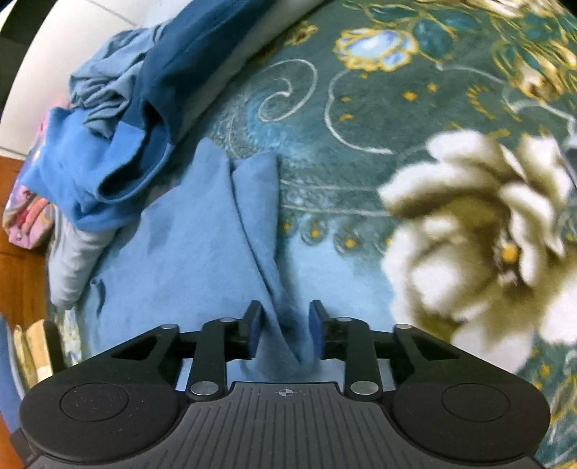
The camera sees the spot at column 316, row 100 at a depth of 0.214m.
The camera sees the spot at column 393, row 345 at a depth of 0.084m.
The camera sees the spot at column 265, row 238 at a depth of 0.193m.
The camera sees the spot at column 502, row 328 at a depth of 0.114m.
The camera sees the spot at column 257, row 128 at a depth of 0.247m.
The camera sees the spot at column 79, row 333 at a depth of 0.497m.
